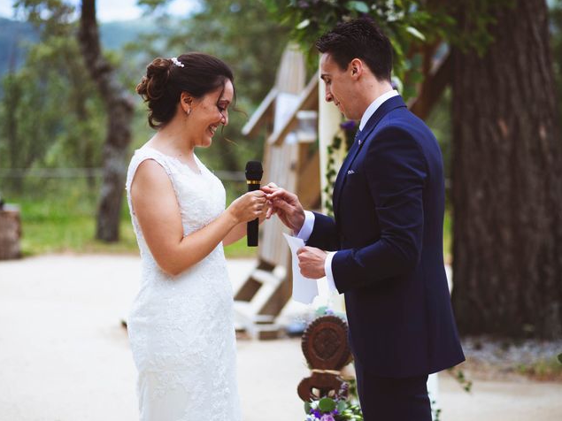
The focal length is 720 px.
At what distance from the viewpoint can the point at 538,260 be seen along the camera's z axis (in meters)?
6.12

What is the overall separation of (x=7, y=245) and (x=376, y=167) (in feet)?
30.3

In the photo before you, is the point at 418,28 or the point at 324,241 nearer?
the point at 324,241

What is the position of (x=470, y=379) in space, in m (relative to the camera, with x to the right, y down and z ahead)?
(1.40, 1.25, 5.30)

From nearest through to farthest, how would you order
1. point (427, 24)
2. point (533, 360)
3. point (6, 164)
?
point (427, 24)
point (533, 360)
point (6, 164)

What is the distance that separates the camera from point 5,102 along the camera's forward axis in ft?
66.5

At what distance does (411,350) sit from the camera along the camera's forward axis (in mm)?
2147

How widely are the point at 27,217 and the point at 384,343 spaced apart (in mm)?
13804

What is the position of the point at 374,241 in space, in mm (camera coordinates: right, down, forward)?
(282, 94, 2154)

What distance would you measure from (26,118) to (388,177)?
67.4ft

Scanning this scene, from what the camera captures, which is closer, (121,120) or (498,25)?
(498,25)

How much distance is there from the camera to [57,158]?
68.6 feet

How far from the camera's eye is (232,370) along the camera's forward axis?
8.36 ft

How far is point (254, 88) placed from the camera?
18.1m

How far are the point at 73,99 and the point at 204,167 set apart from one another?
2192cm

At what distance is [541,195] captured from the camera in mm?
6111

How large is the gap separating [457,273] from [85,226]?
9521 millimetres

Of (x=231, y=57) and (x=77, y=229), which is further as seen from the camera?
(x=231, y=57)

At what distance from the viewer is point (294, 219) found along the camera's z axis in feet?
8.51

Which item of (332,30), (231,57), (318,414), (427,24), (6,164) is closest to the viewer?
(332,30)

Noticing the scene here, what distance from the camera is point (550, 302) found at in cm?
616

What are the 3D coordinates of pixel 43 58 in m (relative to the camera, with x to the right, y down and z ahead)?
(-7.21, -4.61, 21.81)

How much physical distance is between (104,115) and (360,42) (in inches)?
844
